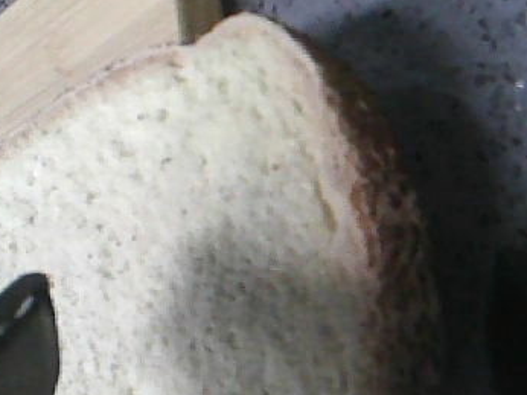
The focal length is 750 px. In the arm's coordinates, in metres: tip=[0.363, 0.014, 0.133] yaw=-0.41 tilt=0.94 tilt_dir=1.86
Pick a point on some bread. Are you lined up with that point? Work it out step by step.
Bread: at (195, 270)
Spot straight below the gripper: (293, 320)
Error right in the image ≈ -0.023 m
Error up in the image ≈ 0.010 m
Image right, in the arm's axes = (cos(yaw), sin(yaw)) = (cos(-0.41), sin(-0.41)) = (0.917, -0.399)
Image up, in the arm's axes = (-sin(yaw), cos(yaw)) = (0.399, 0.917)
Move = error right × image right + error up × image up = -0.023 × (0.917, -0.399) + 0.010 × (0.399, 0.917) = (-0.017, 0.018) m
Target = tip + move = (0.363, 0.014) + (-0.017, 0.018) = (0.346, 0.032) m
Distance to move = √((-0.017)² + 0.018²) = 0.025 m
Lined up (within 0.02 m)? 0.025 ≥ 0.02, so no
